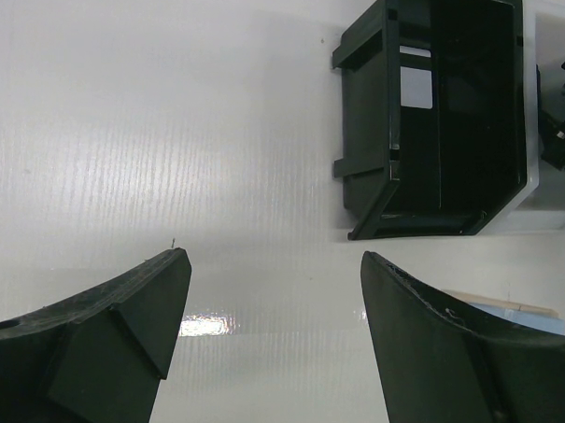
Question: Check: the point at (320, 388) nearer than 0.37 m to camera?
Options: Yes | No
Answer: Yes

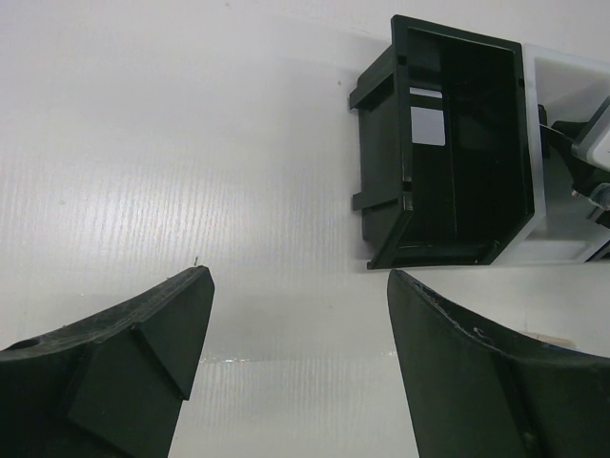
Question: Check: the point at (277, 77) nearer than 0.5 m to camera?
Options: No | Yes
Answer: Yes

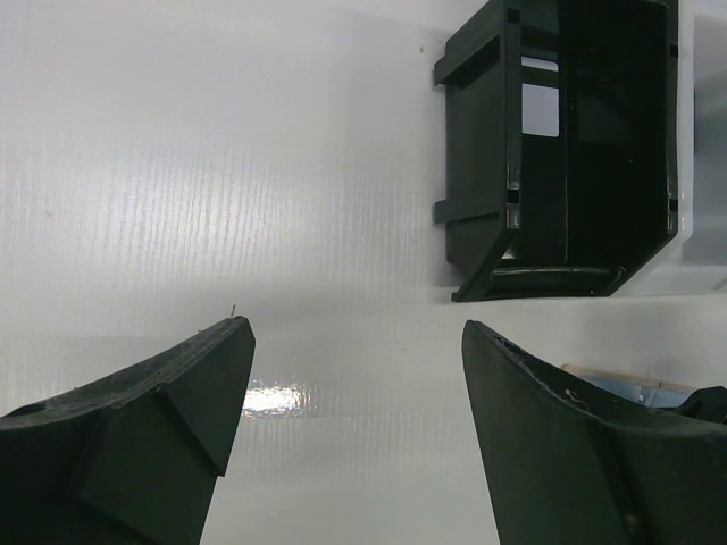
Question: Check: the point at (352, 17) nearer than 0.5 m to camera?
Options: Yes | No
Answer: Yes

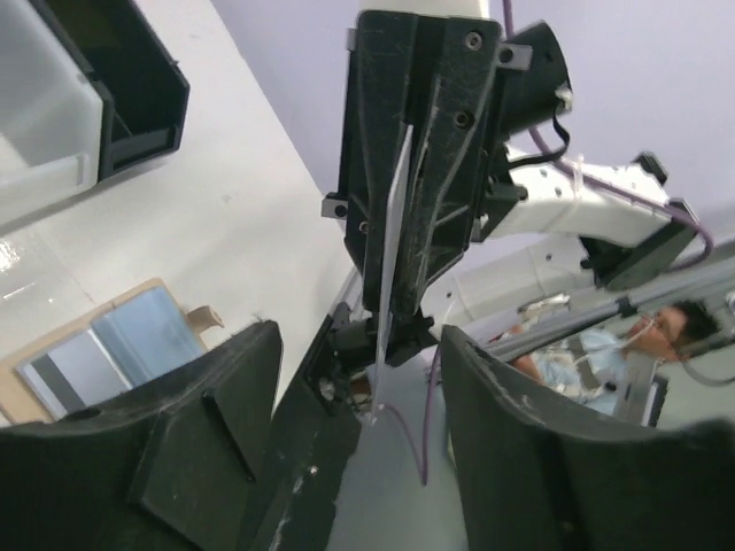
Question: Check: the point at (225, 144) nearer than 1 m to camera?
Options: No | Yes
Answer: Yes

